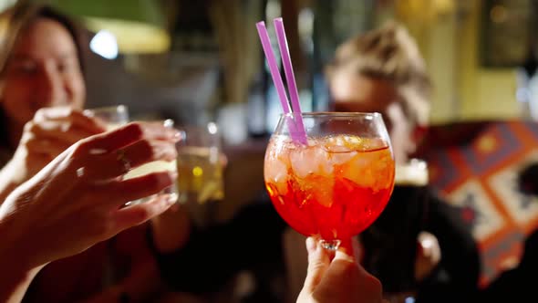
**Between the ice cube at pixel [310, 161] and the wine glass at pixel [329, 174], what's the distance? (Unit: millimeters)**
Around 19 mm.

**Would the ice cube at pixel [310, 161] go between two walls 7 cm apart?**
Yep

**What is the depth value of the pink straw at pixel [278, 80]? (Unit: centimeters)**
Roughly 51.0 cm from the viewpoint.

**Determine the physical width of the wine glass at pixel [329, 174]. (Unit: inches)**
Roughly 4.2 in.

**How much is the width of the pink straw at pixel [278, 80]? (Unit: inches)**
Close to 0.3 in.

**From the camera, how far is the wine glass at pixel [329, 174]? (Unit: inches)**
It's roughly 19.1 in from the lens.

